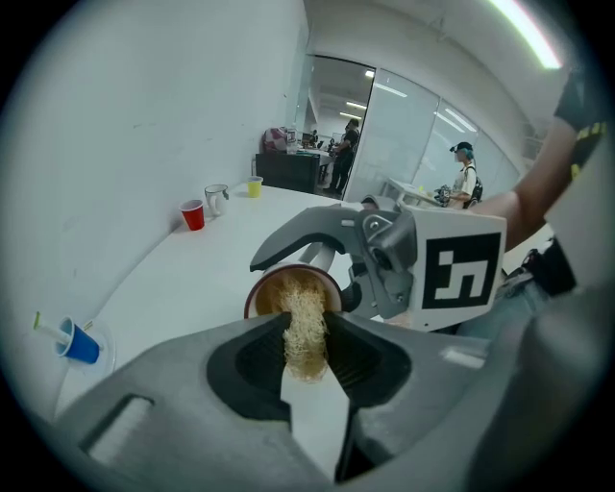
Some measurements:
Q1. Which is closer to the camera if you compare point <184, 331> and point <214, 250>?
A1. Point <184, 331>

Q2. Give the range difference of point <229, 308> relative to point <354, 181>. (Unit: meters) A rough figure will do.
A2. -2.05 m

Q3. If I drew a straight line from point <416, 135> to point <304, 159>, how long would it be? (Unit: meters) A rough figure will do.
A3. 2.32 m

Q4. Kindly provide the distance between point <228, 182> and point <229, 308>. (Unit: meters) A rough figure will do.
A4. 0.62 m

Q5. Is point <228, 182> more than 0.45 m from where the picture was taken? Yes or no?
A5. Yes

